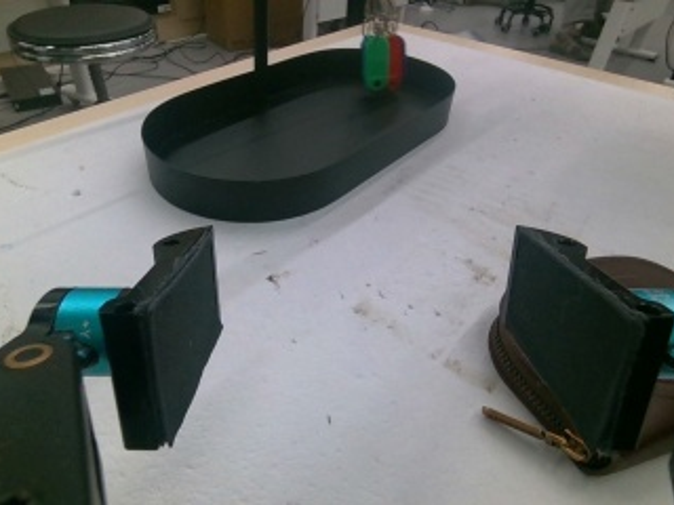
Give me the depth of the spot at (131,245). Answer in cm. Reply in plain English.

Along the camera's viewing axis, the spot at (131,245) is 26.0 cm out.

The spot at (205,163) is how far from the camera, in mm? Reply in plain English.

The depth of the spot at (205,163) is 334 mm.

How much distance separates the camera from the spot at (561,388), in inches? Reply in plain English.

The range from the camera to the spot at (561,388) is 3.5 in.

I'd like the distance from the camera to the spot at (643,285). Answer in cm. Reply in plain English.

The spot at (643,285) has a depth from the camera of 22.7 cm.

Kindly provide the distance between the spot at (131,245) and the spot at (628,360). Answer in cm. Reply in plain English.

From the spot at (131,245) to the spot at (628,360) it is 25.0 cm.

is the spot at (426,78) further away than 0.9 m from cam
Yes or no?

no

